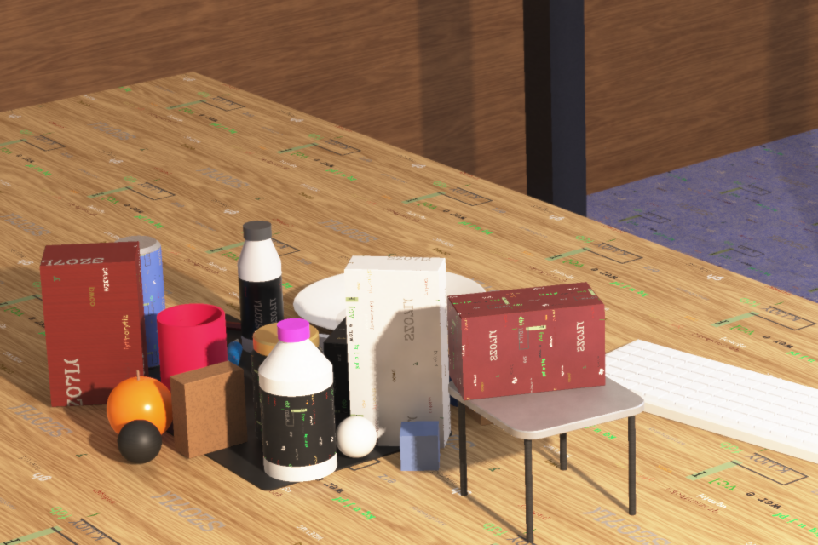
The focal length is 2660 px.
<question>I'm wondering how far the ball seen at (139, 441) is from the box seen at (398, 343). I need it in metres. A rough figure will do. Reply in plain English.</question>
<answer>approx 0.3 m</answer>
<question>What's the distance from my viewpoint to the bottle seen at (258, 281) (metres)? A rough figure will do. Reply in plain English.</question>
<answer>I'd estimate 2.8 m.</answer>
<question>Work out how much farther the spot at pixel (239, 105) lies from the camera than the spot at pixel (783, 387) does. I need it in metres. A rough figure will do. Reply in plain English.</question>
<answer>by 1.1 m</answer>
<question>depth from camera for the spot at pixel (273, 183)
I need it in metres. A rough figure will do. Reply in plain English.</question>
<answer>Around 3.4 m.</answer>
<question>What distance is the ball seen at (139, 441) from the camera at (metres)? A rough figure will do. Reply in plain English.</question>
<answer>It's about 2.5 m away.</answer>
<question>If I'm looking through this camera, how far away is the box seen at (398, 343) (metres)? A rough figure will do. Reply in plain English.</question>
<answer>Estimated at 2.5 m.</answer>
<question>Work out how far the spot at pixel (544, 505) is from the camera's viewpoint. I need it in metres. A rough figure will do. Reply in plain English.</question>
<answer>About 2.4 m.</answer>
